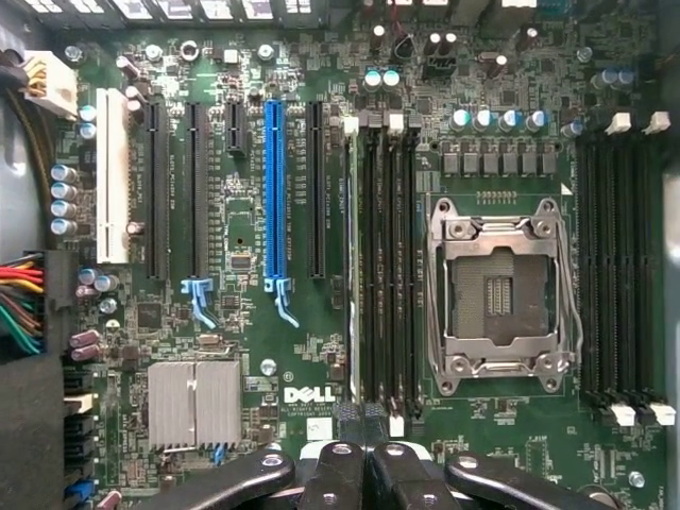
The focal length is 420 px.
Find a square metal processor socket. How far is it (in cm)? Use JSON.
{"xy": [498, 287], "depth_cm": 22.0}
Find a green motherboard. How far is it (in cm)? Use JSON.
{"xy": [267, 319], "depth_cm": 21.9}
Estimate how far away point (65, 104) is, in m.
0.208
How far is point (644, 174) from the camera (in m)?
0.222
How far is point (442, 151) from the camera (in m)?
0.222
